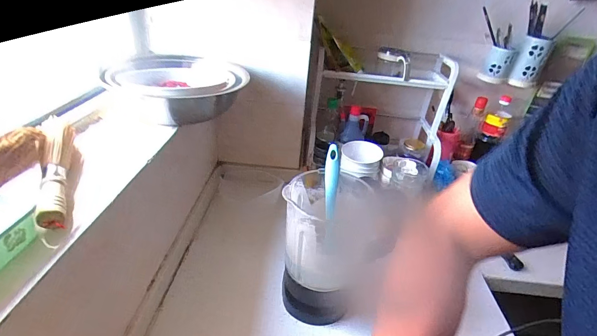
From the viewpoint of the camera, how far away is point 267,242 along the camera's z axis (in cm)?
77.8

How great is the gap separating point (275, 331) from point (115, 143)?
49.6 centimetres

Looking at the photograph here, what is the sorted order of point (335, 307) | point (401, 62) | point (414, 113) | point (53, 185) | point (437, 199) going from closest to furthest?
point (437, 199) → point (53, 185) → point (335, 307) → point (401, 62) → point (414, 113)

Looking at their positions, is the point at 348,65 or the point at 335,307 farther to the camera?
the point at 348,65

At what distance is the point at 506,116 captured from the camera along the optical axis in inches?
41.40

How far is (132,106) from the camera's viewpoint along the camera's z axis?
60.9cm

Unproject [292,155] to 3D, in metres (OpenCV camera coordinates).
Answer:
(-0.019, -0.038, 0.969)

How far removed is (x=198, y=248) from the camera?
733mm

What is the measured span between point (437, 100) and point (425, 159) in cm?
19.8

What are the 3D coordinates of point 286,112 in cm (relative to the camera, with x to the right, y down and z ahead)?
(-3.4, -15.3, 88.0)

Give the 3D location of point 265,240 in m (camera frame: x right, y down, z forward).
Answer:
(-0.079, 0.178, 0.779)

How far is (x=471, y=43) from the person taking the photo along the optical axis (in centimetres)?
102.9

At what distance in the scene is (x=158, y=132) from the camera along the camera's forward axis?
0.65 metres

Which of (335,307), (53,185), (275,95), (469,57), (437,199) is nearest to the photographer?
(437,199)

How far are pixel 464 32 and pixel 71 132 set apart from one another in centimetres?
106.3

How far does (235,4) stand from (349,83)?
49.8 centimetres

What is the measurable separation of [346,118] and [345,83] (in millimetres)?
106

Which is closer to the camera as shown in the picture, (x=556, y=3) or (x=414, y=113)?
(x=556, y=3)

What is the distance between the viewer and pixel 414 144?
3.458ft

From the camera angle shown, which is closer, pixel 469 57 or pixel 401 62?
pixel 401 62

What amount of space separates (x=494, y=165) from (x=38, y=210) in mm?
482

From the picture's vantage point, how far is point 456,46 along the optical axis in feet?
3.31

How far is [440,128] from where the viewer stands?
1064 mm
